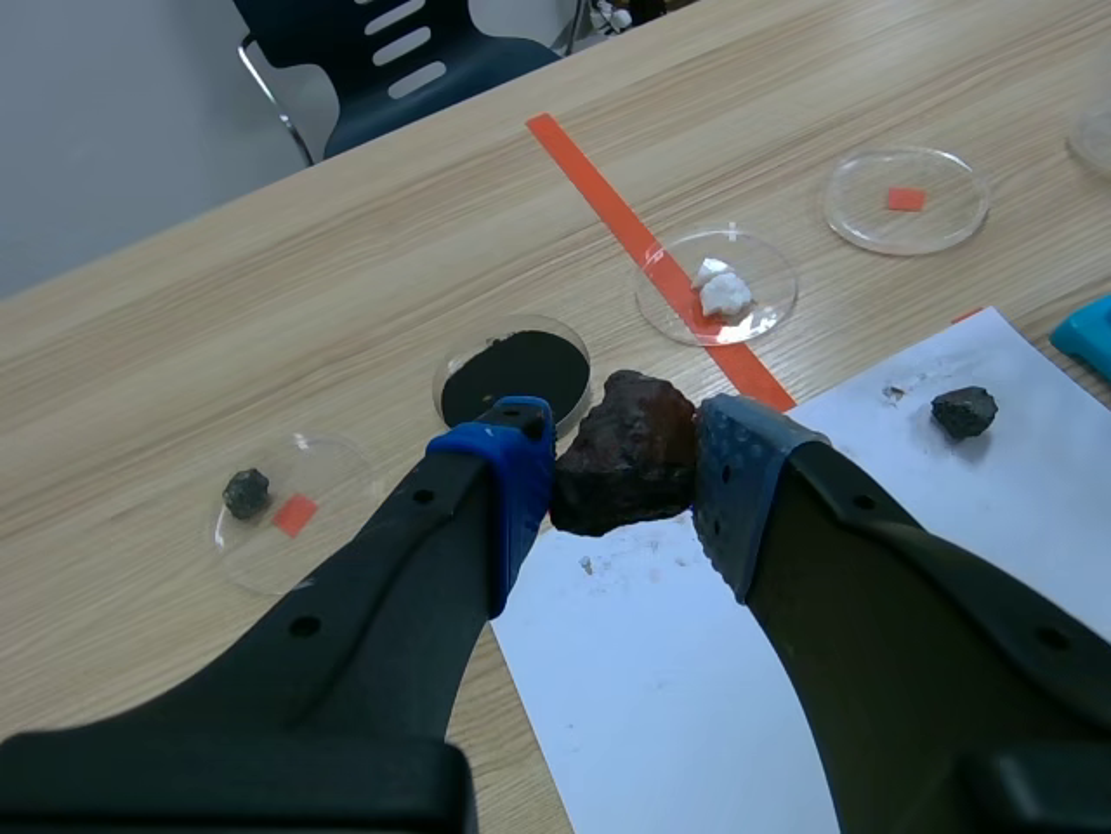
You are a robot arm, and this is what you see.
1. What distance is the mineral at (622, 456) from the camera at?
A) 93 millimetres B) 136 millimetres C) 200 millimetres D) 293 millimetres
B)
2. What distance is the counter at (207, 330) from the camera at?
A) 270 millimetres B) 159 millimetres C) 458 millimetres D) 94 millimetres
C)
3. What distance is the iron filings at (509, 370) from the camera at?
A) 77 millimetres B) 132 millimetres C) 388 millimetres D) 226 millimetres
C)
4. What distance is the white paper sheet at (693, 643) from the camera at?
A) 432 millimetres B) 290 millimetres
B)
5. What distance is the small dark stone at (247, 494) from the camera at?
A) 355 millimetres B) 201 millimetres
A)
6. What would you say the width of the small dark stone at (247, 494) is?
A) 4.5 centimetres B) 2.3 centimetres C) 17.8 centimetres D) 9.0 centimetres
B)
